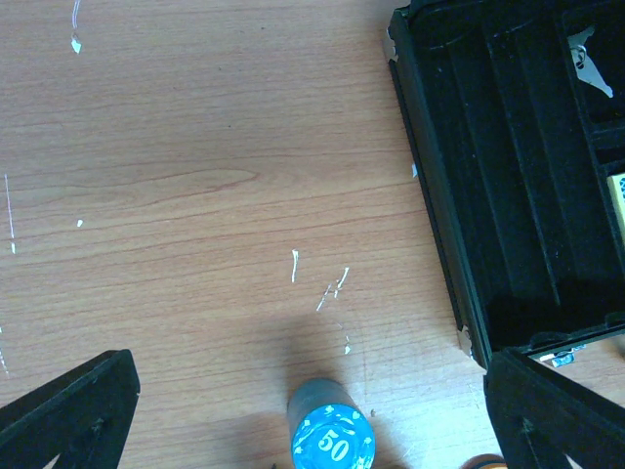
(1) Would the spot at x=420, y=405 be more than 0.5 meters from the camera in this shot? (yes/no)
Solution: no
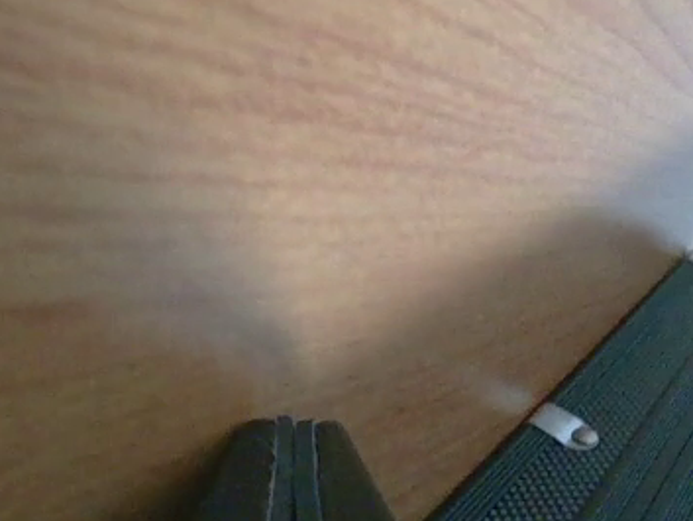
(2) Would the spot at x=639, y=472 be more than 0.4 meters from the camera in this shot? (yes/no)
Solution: no
